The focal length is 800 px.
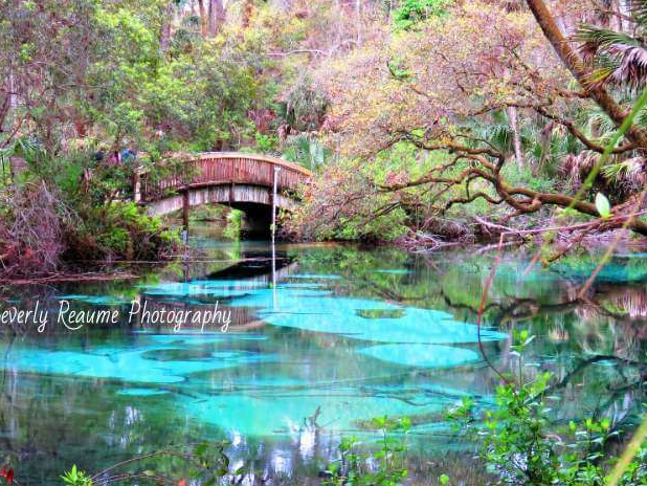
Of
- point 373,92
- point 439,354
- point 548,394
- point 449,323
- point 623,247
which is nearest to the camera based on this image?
point 548,394

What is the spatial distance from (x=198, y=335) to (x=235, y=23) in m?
25.5

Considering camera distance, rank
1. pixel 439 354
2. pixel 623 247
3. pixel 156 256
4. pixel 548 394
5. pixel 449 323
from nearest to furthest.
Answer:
pixel 548 394 < pixel 439 354 < pixel 449 323 < pixel 156 256 < pixel 623 247

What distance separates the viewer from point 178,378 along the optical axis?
29.0ft

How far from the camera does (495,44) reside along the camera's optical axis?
15.3 metres

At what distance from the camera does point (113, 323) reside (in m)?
11.9

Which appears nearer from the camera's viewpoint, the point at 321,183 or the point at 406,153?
the point at 321,183

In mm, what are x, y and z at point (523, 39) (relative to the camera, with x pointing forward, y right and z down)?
(18192, 4417, -4502)

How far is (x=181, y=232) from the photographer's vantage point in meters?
23.4

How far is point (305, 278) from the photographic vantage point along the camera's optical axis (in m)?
17.4

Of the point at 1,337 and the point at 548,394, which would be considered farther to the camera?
the point at 1,337

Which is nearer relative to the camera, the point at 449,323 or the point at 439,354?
the point at 439,354

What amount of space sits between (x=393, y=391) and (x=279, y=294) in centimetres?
683

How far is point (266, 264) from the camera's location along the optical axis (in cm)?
2047

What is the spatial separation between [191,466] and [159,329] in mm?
5868

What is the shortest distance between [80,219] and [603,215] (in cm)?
1615

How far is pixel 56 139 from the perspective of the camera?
16.1 m

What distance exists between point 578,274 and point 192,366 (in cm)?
1149

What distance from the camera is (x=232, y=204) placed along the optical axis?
81.1 feet

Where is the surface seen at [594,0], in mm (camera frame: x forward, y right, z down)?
(17215, 5602, -5031)

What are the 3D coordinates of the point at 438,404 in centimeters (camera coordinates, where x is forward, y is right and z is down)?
(786, 112, 158)

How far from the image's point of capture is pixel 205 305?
13.7m

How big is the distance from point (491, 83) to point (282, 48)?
23.2m
